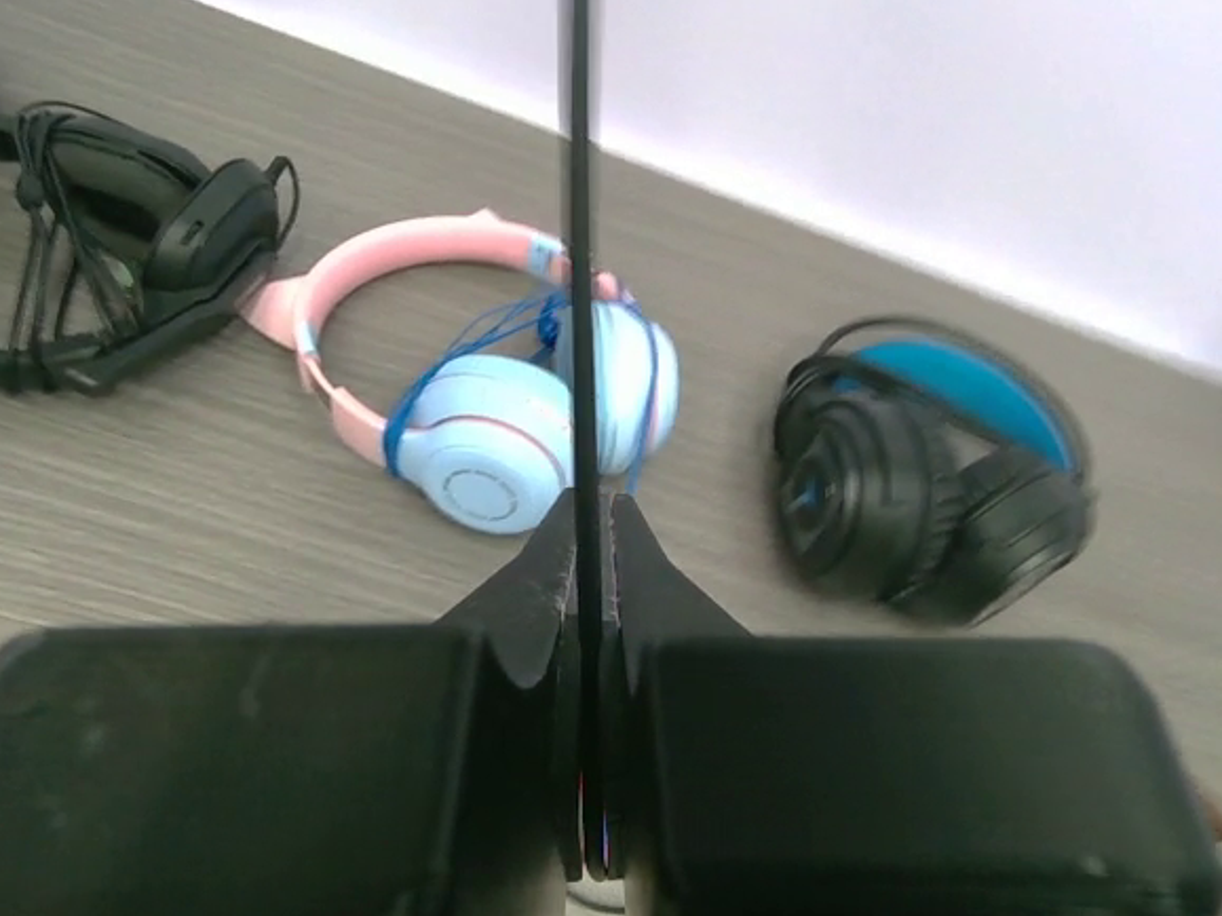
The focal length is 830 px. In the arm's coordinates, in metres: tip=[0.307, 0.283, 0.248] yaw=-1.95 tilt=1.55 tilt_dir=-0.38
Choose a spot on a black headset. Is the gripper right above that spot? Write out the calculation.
Black headset: pixel (174, 237)
Where the gripper would land: (477, 822)
Offset right in the image ≈ -0.172 m
Offset up in the image ≈ 0.223 m
Image right, in the arm's axes = (cos(yaw), sin(yaw)) = (cos(-1.95), sin(-1.95)) = (-0.370, -0.929)
Image up, in the arm's axes = (-sin(yaw), cos(yaw)) = (0.929, -0.370)
Move = offset right × image right + offset up × image up = -0.172 × (-0.370, -0.929) + 0.223 × (0.929, -0.370) = (0.271, 0.077) m
Goal = tip + move = (0.307, 0.283) + (0.271, 0.077) = (0.578, 0.360) m
Distance to move = √(0.271² + 0.077²) = 0.282 m
Lined up (within 0.02 m)? 0.282 ≥ 0.02, so no
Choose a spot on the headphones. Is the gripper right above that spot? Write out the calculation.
Headphones: pixel (895, 524)
Where the gripper would land: (477, 822)
Offset right in the image ≈ 0.166 m
Offset up in the image ≈ 0.115 m
Image right, in the arm's axes = (cos(yaw), sin(yaw)) = (cos(-1.95), sin(-1.95)) = (-0.370, -0.929)
Image up, in the arm's axes = (-sin(yaw), cos(yaw)) = (0.929, -0.370)
Move = offset right × image right + offset up × image up = 0.166 × (-0.370, -0.929) + 0.115 × (0.929, -0.370) = (0.045, -0.197) m
Goal = tip + move = (0.307, 0.283) + (0.045, -0.197) = (0.352, 0.086) m
Distance to move = √(0.045² + (-0.197)²) = 0.202 m
Lined up (within 0.02 m)? 0.202 ≥ 0.02, so no
